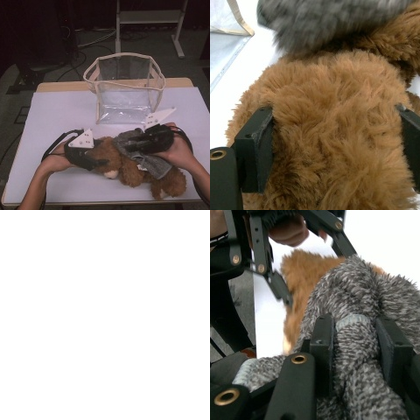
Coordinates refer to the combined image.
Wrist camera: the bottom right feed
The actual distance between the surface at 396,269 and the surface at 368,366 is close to 27 cm.
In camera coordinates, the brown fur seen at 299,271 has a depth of 19 cm.
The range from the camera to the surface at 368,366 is 8 cm.
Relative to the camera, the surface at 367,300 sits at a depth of 11 cm.
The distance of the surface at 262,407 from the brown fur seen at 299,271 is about 15 cm.
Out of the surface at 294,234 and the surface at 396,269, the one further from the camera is the surface at 396,269.
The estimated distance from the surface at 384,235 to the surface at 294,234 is 23 cm.
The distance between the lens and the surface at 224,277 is 37 cm.
